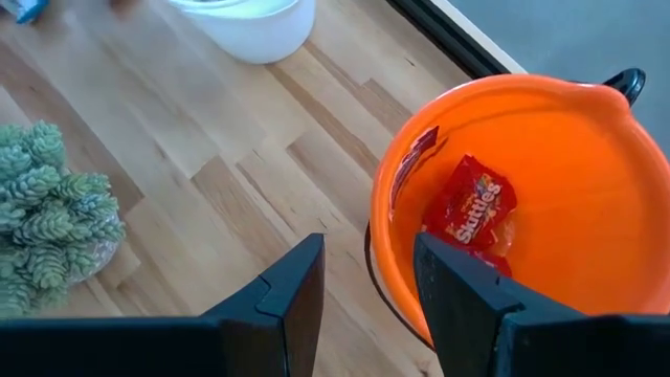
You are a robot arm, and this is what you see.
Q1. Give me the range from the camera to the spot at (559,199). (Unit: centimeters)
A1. Around 25.5 cm.

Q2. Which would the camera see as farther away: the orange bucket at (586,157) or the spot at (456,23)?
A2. The spot at (456,23).

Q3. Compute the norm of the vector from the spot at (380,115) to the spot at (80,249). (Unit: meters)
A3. Around 0.280 m.

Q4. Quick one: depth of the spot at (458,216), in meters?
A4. Around 0.296 m.

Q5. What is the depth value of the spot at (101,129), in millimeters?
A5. Around 353 mm.

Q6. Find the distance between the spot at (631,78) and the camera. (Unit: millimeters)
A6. Around 281 mm.

